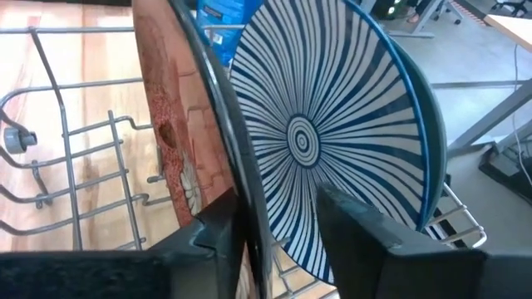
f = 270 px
How far forward is the striped plate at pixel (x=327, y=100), measured from the fingertips along where the gripper points?
About 7.9 cm

how to center the jaws on the striped plate? left or right, up or down, how much
3.0 cm right, 2.2 cm up

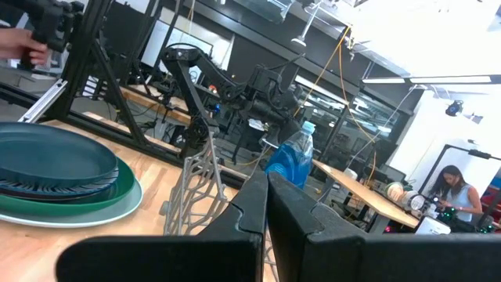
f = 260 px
How far forward is the larger green plate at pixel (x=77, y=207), measured from the fingertips along where the gripper points?
About 18.3 cm

how to center the jaws on the larger green plate? left or right, up or down, how much
23.7 cm left, 14.5 cm down

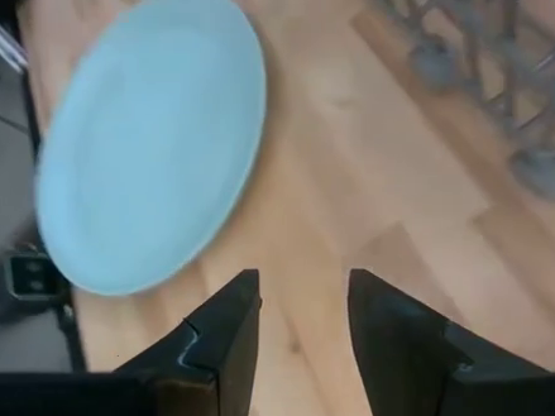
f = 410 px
How far forward is the pale plate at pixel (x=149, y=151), measured from the fingertips along where the gripper points?
About 25.6 cm

